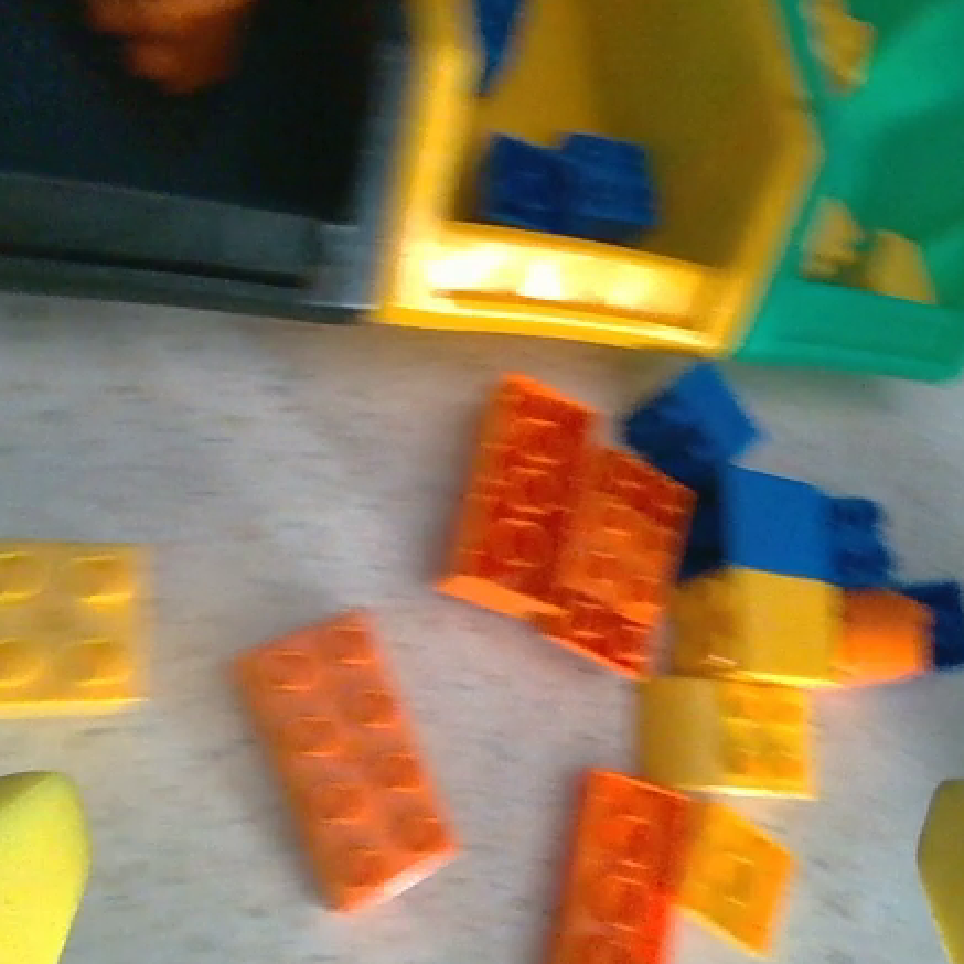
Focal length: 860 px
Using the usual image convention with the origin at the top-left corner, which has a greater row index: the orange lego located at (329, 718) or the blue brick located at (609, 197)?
The orange lego
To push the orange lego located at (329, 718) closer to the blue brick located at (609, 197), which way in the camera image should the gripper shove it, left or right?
Right
